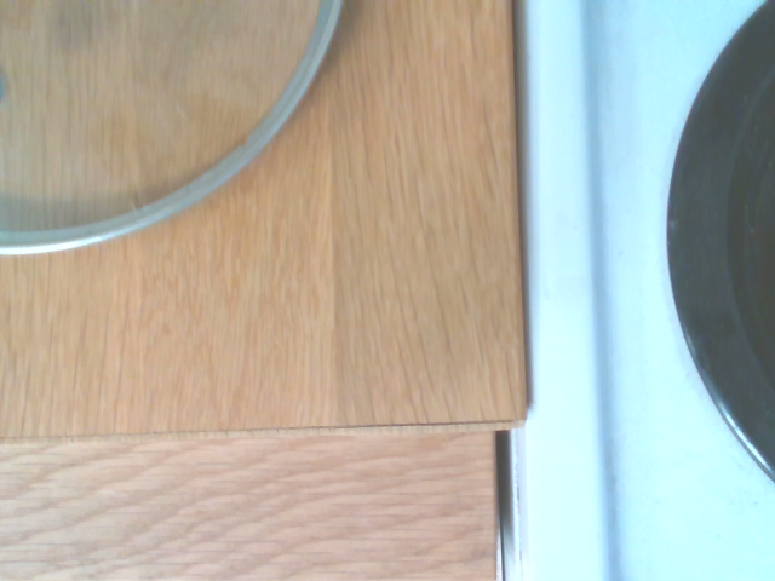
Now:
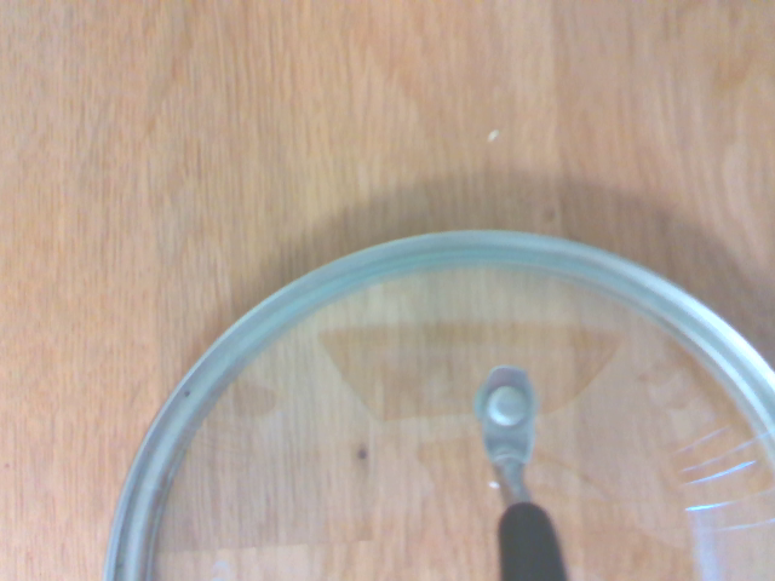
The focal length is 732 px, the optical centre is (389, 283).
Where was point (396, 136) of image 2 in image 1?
out of view
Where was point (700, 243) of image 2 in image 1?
out of view
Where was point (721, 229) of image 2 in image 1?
out of view
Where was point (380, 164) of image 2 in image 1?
out of view
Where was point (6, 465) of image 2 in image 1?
out of view
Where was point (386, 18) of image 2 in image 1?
out of view
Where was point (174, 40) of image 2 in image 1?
out of view
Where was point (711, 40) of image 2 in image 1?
out of view
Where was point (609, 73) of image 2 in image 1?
out of view
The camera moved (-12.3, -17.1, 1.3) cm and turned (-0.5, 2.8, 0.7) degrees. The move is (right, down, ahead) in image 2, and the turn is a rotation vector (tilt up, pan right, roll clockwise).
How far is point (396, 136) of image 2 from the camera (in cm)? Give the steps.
Same point in image 1: out of view, so can't triangulate
Estimated depth ≈ 18.6 cm
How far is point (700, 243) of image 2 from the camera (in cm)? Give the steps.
Same point in image 1: out of view, so can't triangulate
Estimated depth ≈ 18.7 cm
